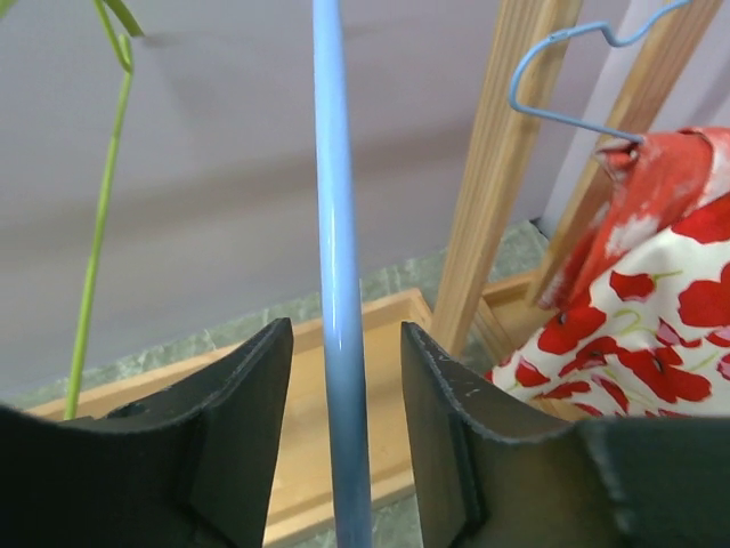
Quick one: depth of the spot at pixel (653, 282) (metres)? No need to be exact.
0.26 metres.
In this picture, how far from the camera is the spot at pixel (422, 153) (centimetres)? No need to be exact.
58 centimetres.
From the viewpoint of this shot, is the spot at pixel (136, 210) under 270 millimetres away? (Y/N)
N.
